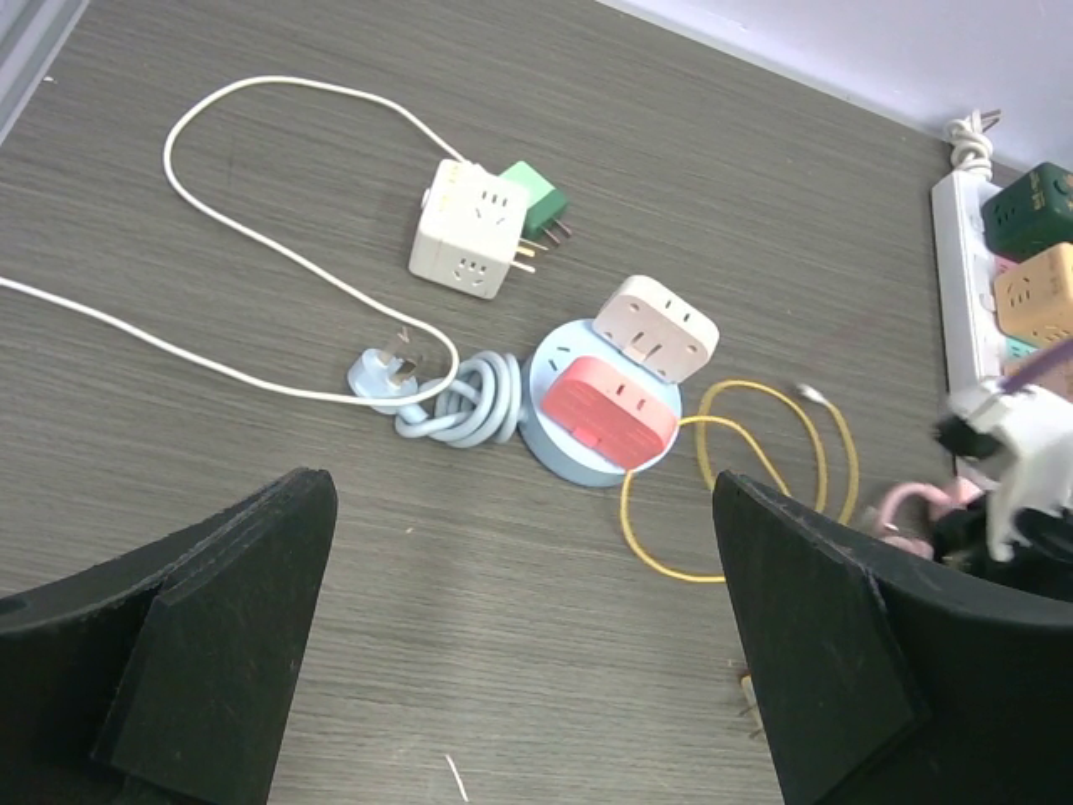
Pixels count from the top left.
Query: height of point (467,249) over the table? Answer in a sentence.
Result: Its height is 4.9 cm.
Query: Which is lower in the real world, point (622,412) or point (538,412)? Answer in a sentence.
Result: Point (538,412) is lower.
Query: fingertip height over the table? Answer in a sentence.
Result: I'd estimate 22.2 cm.
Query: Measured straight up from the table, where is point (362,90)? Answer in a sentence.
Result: Its height is 0.0 cm.
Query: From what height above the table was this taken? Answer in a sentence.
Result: It's 36.2 cm up.
